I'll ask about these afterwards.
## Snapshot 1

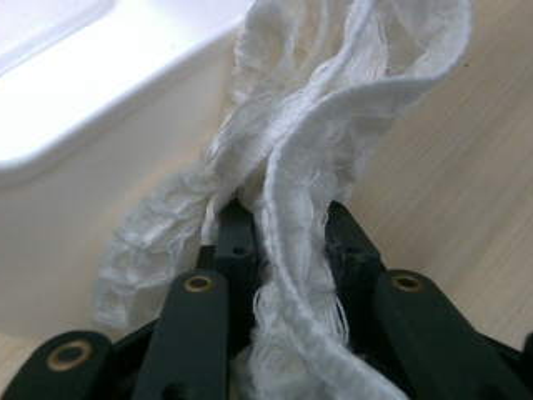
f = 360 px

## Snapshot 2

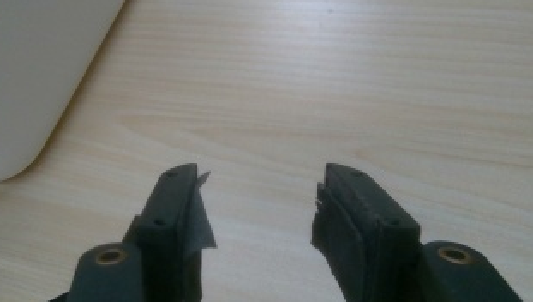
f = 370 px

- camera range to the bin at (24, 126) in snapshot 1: 21.5 cm
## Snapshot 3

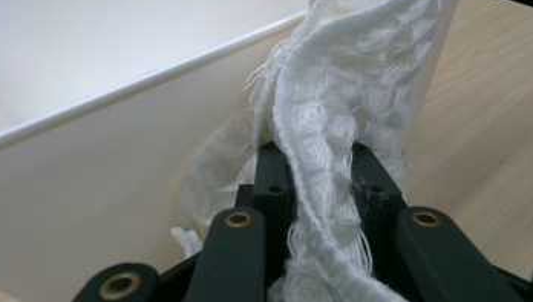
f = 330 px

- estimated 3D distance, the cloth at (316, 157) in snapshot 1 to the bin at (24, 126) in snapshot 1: 20.5 cm
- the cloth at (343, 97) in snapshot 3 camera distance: 9.7 cm
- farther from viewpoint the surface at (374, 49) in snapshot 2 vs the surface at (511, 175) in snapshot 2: the surface at (374, 49) in snapshot 2
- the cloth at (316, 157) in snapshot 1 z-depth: 9.4 cm
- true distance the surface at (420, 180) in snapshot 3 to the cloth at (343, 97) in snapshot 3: 16.2 cm
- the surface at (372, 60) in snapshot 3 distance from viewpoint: 9.5 cm
